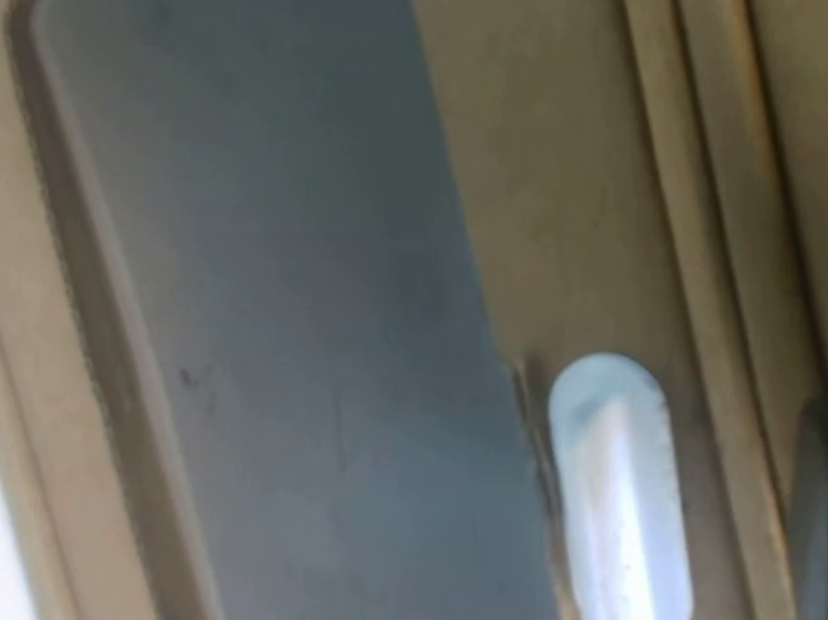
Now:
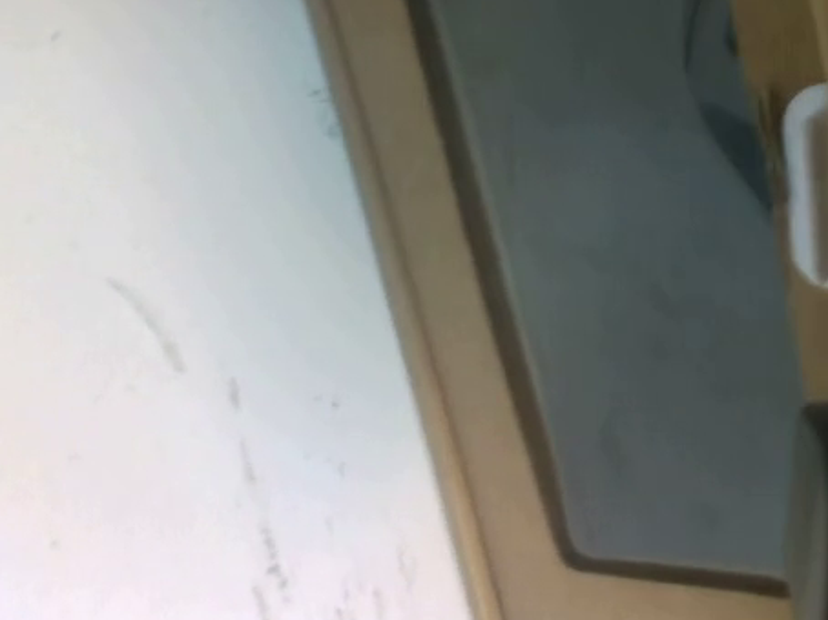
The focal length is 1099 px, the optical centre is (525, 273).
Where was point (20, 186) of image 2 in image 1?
out of view
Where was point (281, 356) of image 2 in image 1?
out of view
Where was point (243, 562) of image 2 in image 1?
out of view
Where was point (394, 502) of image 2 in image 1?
out of view
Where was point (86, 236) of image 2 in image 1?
out of view
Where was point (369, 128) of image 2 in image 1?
out of view
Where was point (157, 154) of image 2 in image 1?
out of view
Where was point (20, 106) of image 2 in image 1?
out of view
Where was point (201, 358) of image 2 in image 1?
out of view
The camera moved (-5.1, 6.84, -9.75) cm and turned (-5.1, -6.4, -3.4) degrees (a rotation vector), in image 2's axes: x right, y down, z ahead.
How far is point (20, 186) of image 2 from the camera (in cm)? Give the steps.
Same point in image 1: out of view, so can't triangulate
Depth ≈ 20.7 cm
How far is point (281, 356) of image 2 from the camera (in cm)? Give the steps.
Same point in image 1: out of view, so can't triangulate
Depth ≈ 25.4 cm
